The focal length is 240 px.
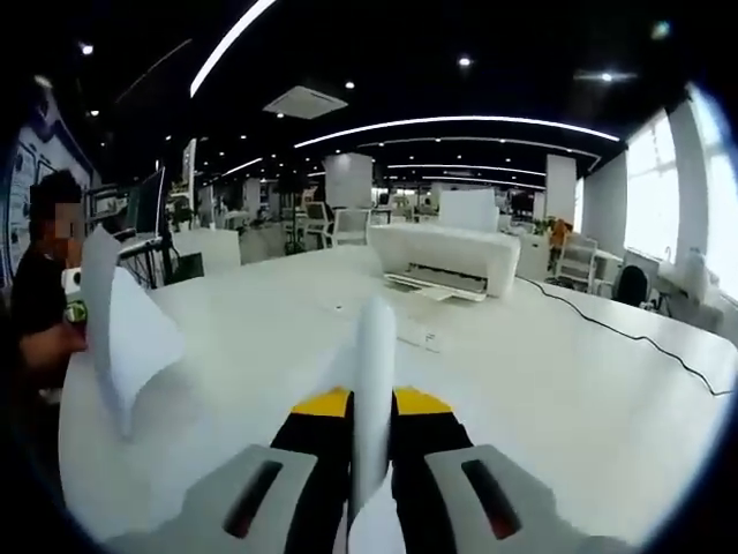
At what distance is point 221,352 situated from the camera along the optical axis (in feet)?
1.034

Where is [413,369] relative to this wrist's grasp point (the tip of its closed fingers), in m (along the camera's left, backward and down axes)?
(-0.048, -0.187, 0.068)

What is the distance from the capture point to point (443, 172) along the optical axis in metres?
5.083

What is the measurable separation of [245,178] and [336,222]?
11.828 ft

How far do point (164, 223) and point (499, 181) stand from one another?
243.21 inches

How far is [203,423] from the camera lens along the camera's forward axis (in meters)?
0.182

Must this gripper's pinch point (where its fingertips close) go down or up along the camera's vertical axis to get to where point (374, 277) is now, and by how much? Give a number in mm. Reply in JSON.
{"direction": "up", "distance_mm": 63}

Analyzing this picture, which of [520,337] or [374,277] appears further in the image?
[374,277]

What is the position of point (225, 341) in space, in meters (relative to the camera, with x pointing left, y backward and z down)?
(0.242, -0.345, 0.102)

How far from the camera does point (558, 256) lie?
222.4 cm

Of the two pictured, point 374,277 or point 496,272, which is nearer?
point 496,272

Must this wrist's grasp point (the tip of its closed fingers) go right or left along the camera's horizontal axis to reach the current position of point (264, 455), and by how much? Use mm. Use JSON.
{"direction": "left", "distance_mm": 41}

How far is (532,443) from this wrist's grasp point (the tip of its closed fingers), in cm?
20.1

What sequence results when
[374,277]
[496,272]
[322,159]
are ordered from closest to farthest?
[496,272] < [374,277] < [322,159]

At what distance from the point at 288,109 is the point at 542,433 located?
401.9 centimetres

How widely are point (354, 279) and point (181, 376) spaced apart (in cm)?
52.3

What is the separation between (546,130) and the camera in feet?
9.954

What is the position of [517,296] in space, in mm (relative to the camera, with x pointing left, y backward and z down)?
(-419, -601, 45)

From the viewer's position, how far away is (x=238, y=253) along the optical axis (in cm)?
203.0

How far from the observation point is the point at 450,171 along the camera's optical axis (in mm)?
5022

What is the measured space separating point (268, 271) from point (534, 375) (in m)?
0.758

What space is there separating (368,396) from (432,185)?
5.725 m

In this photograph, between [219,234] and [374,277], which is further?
[219,234]

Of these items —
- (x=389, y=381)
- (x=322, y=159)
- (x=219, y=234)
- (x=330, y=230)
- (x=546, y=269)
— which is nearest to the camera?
(x=389, y=381)

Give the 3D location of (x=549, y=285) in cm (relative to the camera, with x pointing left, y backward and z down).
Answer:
(-64.9, -70.5, 2.0)

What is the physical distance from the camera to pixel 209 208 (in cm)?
303.6

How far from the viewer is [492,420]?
0.213m
